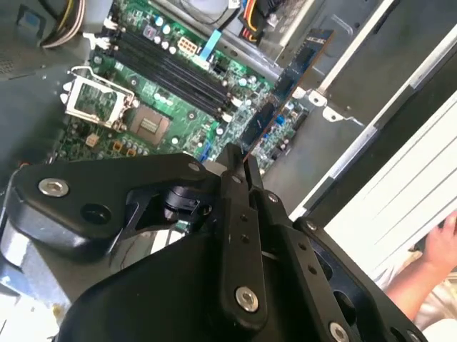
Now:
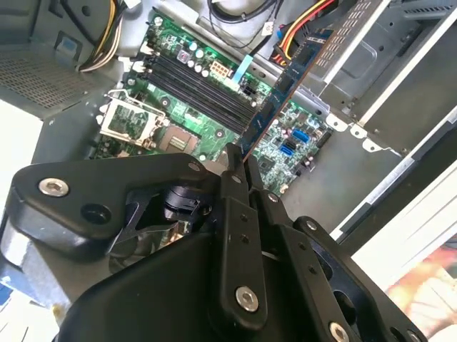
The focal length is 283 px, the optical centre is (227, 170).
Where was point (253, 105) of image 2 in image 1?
[224, 84]
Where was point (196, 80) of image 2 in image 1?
[164, 58]
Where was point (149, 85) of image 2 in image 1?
[117, 63]
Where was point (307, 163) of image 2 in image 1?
[283, 146]
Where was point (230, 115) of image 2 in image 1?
[201, 95]
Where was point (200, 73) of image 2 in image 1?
[167, 49]
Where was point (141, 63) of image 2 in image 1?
[107, 39]
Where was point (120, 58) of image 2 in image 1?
[85, 34]
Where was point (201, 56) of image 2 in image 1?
[168, 32]
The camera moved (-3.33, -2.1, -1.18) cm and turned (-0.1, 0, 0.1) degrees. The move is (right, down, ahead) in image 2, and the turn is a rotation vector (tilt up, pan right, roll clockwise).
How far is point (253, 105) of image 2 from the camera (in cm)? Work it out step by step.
In image 1: (224, 84)
Lens distortion: small
Corrected for the turn = (224, 84) rotated by (0.1, 0, -0.1) degrees = (224, 83)
Parallax in x = 224 − 253 = -29 px
Pixels from centre = 224 − 227 = -3 px
Depth = (focal length × move right − pixels from centre × move ahead) ÷ parallax = (283 × (-3.33) − (-3) × (-1.18)) ÷ (-29) = (-942.39 − 3.54) ÷ (-29) = -945.93 ÷ (-29) = 32.6 cm
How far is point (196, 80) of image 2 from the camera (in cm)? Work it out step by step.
In image 1: (164, 58)
Lens distortion: small
Corrected for the turn = (164, 58) rotated by (0.1, 0, -0.1) degrees = (164, 58)
Parallax in x = 164 − 196 = -32 px
Pixels from centre = 164 − 227 = -63 px
Depth = (focal length × move right − pixels from centre × move ahead) ÷ parallax = (283 × (-3.33) − (-63) × (-1.18)) ÷ (-32) = (-942.39 − 74.34) ÷ (-32) = -1016.73 ÷ (-32) = 31.8 cm
